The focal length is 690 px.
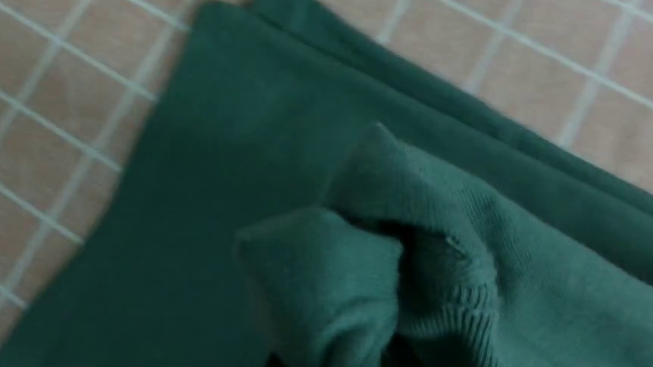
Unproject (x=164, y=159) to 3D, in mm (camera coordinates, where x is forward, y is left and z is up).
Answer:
(332, 79, 12)

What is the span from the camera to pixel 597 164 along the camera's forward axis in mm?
316

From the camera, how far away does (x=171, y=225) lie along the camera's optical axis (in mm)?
322

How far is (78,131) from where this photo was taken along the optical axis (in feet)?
1.130

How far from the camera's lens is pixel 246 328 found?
302 mm

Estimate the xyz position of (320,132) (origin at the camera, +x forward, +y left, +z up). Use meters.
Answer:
(0.326, 0.003, 0.024)

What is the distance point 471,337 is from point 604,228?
207mm

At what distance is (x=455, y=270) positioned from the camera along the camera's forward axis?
114mm

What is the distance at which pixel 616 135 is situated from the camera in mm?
319

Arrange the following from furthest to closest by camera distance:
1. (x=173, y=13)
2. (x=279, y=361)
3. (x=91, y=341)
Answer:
(x=173, y=13), (x=91, y=341), (x=279, y=361)

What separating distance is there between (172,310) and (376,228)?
0.214 meters

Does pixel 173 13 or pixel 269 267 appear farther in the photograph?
pixel 173 13

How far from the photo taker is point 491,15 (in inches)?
13.44

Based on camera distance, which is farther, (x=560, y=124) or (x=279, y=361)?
(x=560, y=124)

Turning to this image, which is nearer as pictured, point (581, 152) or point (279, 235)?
point (279, 235)

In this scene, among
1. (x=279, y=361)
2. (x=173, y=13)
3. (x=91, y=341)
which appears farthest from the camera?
(x=173, y=13)

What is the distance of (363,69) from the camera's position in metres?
0.333

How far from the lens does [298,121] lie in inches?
12.94

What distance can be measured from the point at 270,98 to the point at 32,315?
0.151m

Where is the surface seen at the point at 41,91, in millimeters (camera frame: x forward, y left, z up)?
(352, 146, 47)

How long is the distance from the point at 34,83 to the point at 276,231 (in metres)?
0.285

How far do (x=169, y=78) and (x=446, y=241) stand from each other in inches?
10.17
